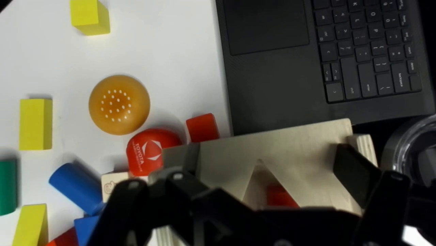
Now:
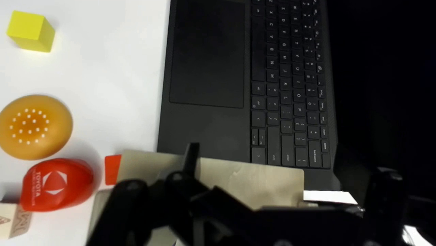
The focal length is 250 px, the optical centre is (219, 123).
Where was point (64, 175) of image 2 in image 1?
[158, 142]
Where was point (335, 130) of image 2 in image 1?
[423, 45]
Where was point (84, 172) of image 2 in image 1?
[172, 137]
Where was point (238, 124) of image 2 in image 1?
[307, 62]
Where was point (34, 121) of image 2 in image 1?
[118, 100]
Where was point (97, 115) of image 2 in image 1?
[167, 83]
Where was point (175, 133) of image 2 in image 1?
[243, 85]
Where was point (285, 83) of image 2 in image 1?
[354, 3]
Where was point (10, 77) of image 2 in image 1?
[86, 64]
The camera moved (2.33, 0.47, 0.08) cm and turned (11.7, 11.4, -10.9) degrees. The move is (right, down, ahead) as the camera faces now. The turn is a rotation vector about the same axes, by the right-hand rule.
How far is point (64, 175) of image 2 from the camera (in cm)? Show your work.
In image 1: (158, 142)
Lens distortion: small
With the camera's turn undone = (158, 142) rotated by (-11.7, -11.4, 10.9) degrees = (91, 180)
Disparity in x = 91 - 64 = 27 px
Pixels from centre = 91 - 219 = -128 px
Depth = (focal length * move right - pixels from centre * move ahead) / disparity = (250 * 2.33 - (-128) * 0.08) / 27 = (582.5 - (-10.24)) / 27 = 592.74 / 27 = 22.0 cm
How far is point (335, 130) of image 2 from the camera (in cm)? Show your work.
In image 1: (423, 45)
Lens distortion: small
With the camera's turn undone = (423, 45) rotated by (-11.7, -11.4, 10.9) degrees = (352, 134)
Disparity in x = 352 - 335 = 17 px
Pixels from centre = 352 - 219 = 133 px
Depth = (focal length * move right - pixels from centre * move ahead) / disparity = (250 * 2.33 - 133 * 0.08) / 17 = (582.5 - 10.64) / 17 = 571.86 / 17 = 33.6 cm
